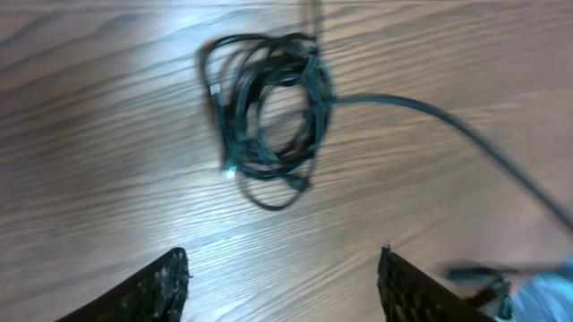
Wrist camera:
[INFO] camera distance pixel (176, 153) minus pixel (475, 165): -17.8cm.
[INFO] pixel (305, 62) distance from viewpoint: 24.8cm.
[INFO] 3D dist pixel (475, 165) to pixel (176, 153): 40.6cm.
